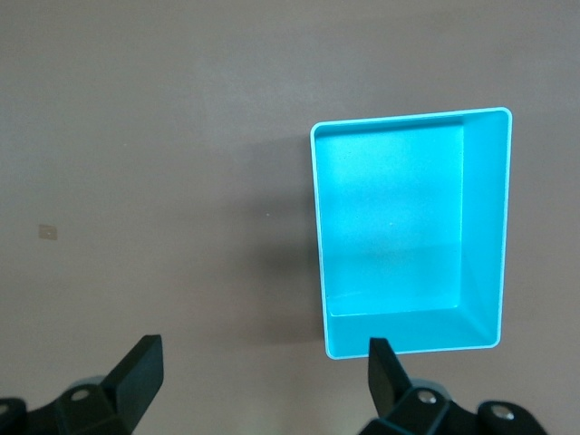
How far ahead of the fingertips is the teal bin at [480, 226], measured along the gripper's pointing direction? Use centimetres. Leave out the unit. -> 32.7
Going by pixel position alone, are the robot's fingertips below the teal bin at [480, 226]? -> yes
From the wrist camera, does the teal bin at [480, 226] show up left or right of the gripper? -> right
